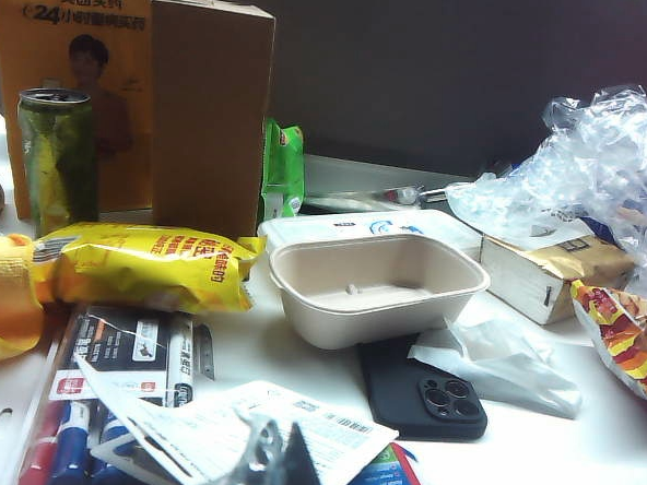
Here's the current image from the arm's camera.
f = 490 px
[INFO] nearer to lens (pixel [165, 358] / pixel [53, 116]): pixel [165, 358]
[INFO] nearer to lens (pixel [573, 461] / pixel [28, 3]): pixel [573, 461]
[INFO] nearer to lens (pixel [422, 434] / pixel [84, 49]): pixel [422, 434]
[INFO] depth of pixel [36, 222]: 476mm
